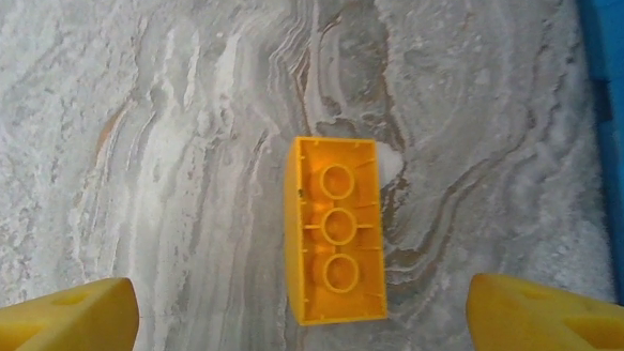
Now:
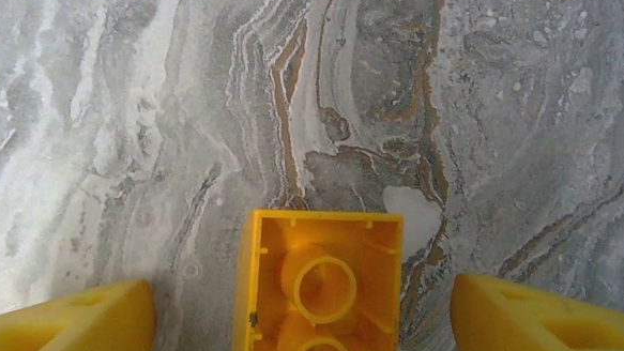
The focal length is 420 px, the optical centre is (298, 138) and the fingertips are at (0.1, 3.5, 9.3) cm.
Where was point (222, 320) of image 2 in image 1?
[276, 221]
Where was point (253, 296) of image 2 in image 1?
[298, 181]
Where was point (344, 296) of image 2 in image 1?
[347, 186]
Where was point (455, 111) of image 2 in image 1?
[404, 97]
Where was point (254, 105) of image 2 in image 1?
[284, 96]
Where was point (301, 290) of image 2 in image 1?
[324, 181]
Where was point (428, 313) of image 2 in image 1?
[402, 219]
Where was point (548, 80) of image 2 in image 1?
[461, 77]
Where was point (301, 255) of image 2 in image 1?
[322, 163]
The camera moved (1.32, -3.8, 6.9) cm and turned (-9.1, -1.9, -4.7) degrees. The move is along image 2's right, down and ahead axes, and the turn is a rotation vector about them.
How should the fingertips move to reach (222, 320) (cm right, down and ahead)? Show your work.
In image 1: (276, 221)
Lens distortion: small
Without the rotation = (276, 221) rotated by (9.1, 1.9, 4.7) degrees = (286, 152)
Parallax in y = 152 − 320 = -168 px
Pixels from centre = 152 − 138 = 14 px
Depth = (focal length × move down − pixels from centre × move ahead) / parallax = (420 × (-3.8) − 14 × 6.9) / (-168) = (-1596 − 96.6) / (-168) = -1692.6 / (-168) = 10.1 cm
Right of the camera = (x − centre x) × depth / focal length = (222 − 298) × 10.1 / 420 = -1.8 cm
Down from the camera = (y − centre y) × depth / focal length = (320 − 138) × 10.1 / 420 = 4.4 cm
From the fingertips = (right, down, depth) − fingertips = (-1.8, 4.4, 10.1) − (0.1, 3.5, 9.3) = (-1.9, 0.9, 0.8) cm
Between the fingers? maybe
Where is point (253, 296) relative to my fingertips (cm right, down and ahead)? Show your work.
In image 1: (298, 181)
Lens distortion: small
Without the rotation = (298, 181) rotated by (9.1, 1.9, 4.7) degrees = (311, 115)
Parallax in y = 115 − 296 = -181 px
Pixels from centre = 115 − 138 = -23 px
Depth = (focal length × move down − pixels from centre × move ahead) / parallax = (420 × (-3.8) − (-23) × 6.9) / (-181) = (-1596 − (-158.7)) / (-181) = -1437.3 / (-181) = 7.9 cm
Right of the camera = (x − centre x) × depth / focal length = (253 − 298) × 7.9 / 420 = -0.8 cm
Down from the camera = (y − centre y) × depth / focal length = (296 − 138) × 7.9 / 420 = 3.0 cm
From the fingertips = (right, down, depth) − fingertips = (-0.8, 3.0, 7.9) − (0.1, 3.5, 9.3) = (-0.9, -0.5, -1.4) cm
Between the fingers? maybe
